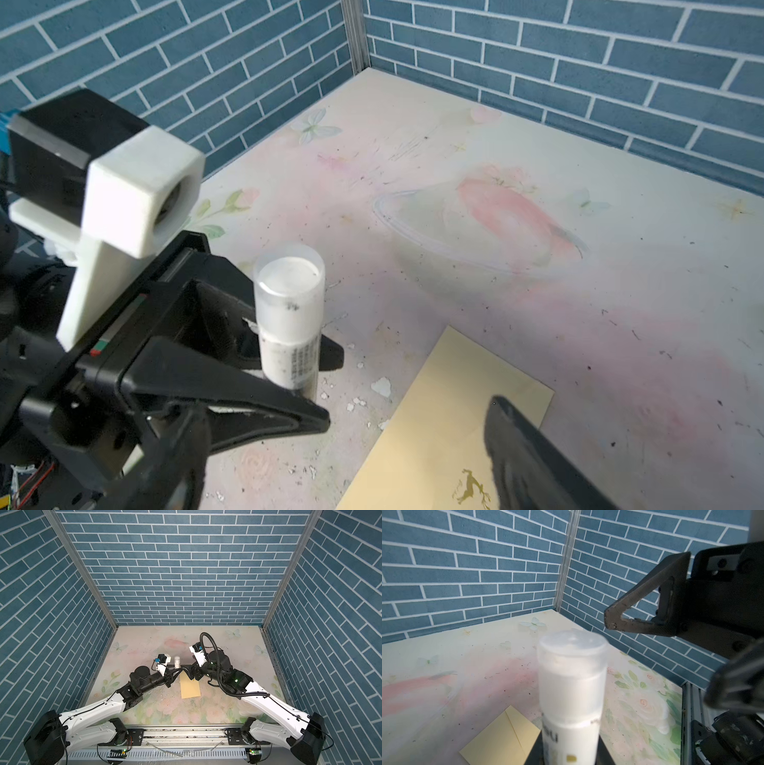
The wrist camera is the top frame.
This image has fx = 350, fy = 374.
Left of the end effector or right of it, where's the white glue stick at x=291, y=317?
Left.

